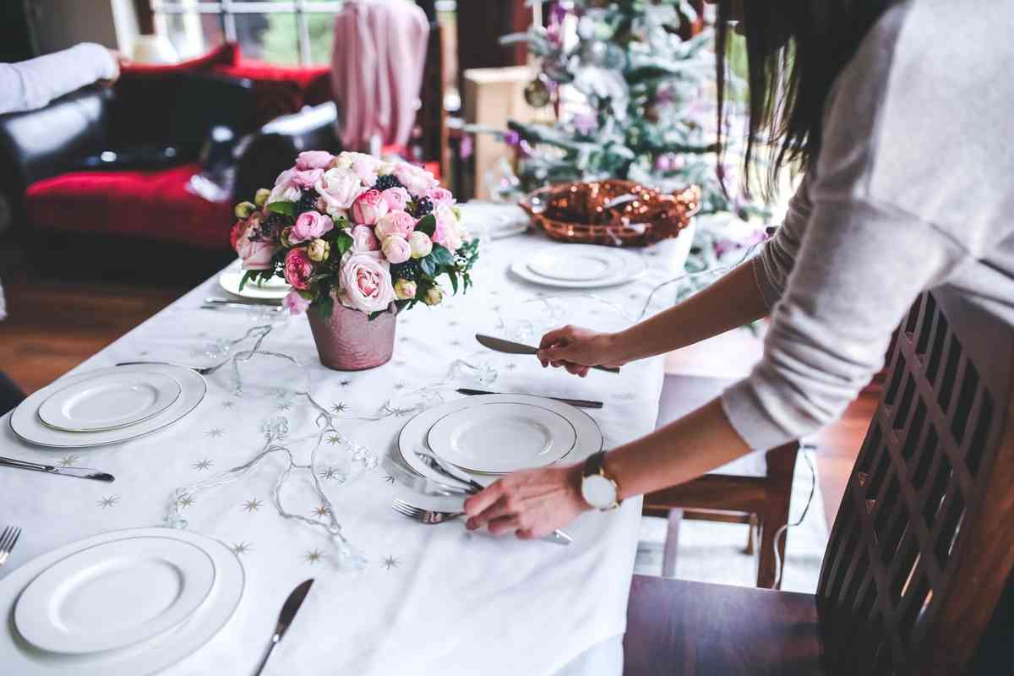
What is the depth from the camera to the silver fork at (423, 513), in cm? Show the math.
Edges: (392, 504), (459, 517)
Physical size parallel to the image plane ≈ 6.8 cm
Size in pixels = √((459 - 392)² + (517 - 504)²) = 68 px
Focal length ≈ 750 px
Distance = focal length · physical size / size in pixels = 750 · 6.8 / 68 = 75.0 cm
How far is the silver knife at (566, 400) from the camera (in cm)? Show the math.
Edges: (456, 391), (604, 405)
Physical size parallel to the image plane ≈ 18.7 cm
Size in pixels = √((604 - 456)² + (405 - 391)²) = 149 px
Distance = focal length · physical size / size in pixels = 750 · 18.7 / 149 = 94.1 cm
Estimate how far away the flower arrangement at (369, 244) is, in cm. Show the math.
Edges: (232, 227), (477, 253)
Physical size parallel to the image plane ≈ 31.2 cm
Size in pixels = √((477 - 232)² + (253 - 227)²) = 246 px
Distance = focal length · physical size / size in pixels = 750 · 31.2 / 246 = 95.1 cm
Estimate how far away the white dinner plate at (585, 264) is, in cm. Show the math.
Edges: (508, 267), (646, 267)
Physical size parallel to the image plane ≈ 26.0 cm
Size in pixels = 646 - 508 = 138 px
Distance = focal length · physical size / size in pixels = 750 · 26.0 / 138 = 141.3 cm
